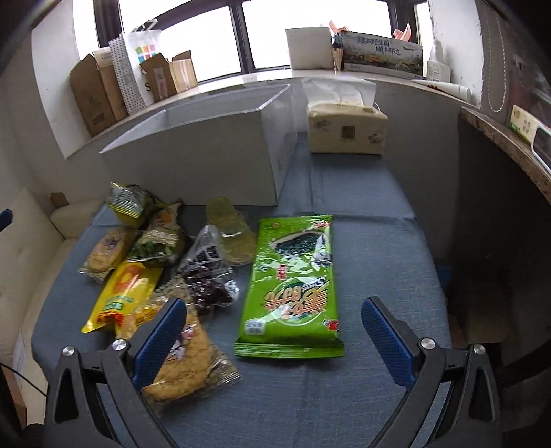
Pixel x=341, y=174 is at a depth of 290 millimetres.
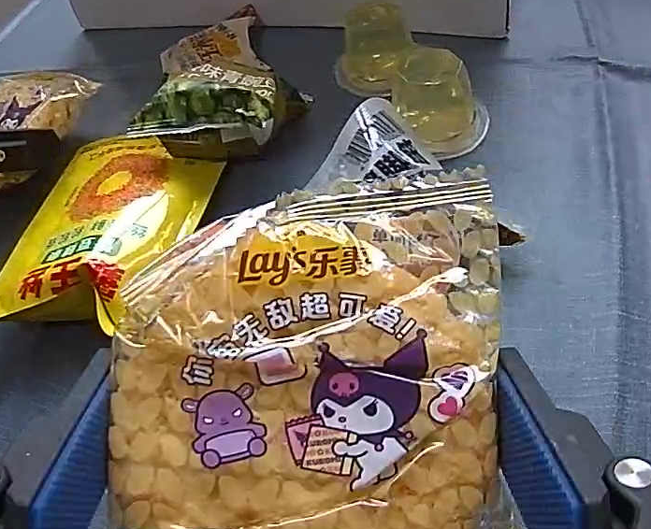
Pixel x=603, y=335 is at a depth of 170 millimetres.
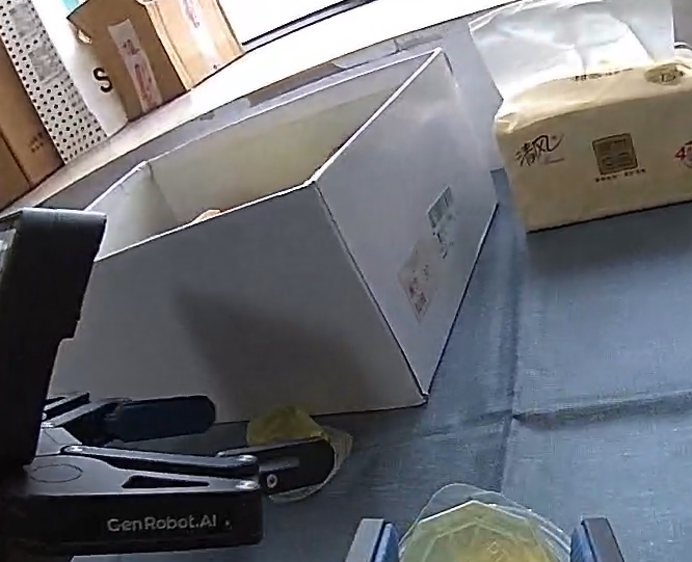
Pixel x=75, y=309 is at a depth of 183 millimetres.
